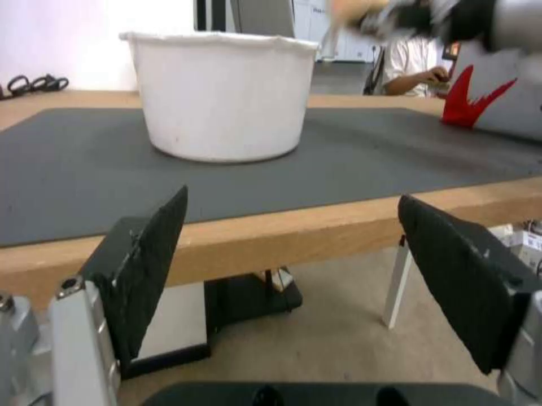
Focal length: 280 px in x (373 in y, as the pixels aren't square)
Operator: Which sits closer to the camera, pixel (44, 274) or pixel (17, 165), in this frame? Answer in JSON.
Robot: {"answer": "pixel (44, 274)"}
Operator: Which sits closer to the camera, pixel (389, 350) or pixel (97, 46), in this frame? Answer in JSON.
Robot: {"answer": "pixel (97, 46)"}
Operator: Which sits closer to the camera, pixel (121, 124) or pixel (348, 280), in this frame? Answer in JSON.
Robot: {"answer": "pixel (121, 124)"}
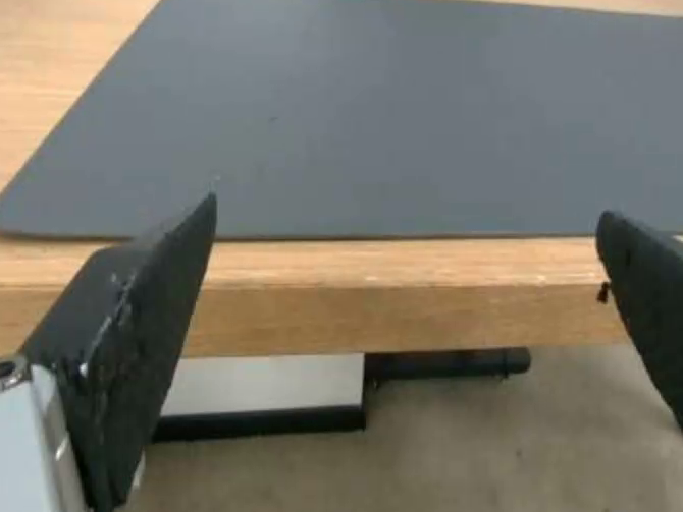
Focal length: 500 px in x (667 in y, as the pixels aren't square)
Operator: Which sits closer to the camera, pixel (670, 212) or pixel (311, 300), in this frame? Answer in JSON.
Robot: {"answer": "pixel (311, 300)"}
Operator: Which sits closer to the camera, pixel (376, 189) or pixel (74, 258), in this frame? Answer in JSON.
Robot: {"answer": "pixel (74, 258)"}
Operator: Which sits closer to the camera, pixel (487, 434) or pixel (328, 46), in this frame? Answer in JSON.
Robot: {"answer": "pixel (328, 46)"}
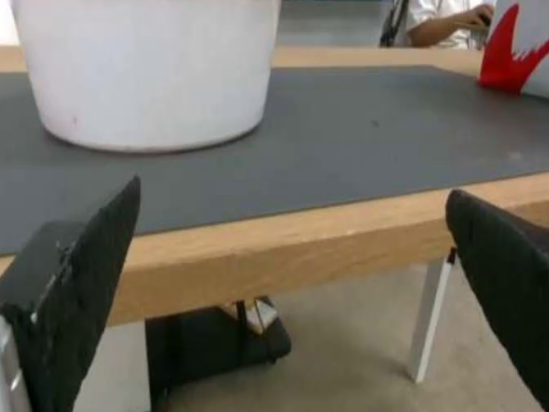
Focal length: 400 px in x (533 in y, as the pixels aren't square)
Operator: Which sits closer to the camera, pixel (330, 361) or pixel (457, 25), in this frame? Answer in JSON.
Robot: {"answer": "pixel (330, 361)"}
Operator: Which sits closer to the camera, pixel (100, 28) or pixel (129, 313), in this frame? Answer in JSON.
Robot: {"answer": "pixel (129, 313)"}
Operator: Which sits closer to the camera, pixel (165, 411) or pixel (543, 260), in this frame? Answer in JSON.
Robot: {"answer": "pixel (543, 260)"}
